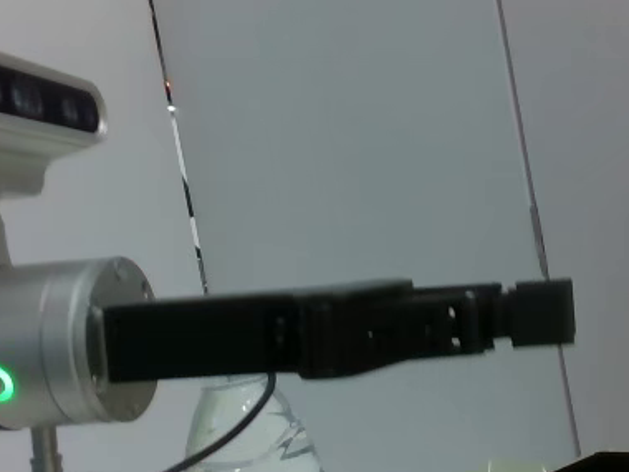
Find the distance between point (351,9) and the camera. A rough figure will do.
~78 cm

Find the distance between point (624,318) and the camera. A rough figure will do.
~63 cm

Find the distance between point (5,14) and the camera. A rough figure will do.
~90 cm

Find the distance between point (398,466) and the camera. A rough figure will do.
~80 cm

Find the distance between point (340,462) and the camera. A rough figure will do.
~86 cm

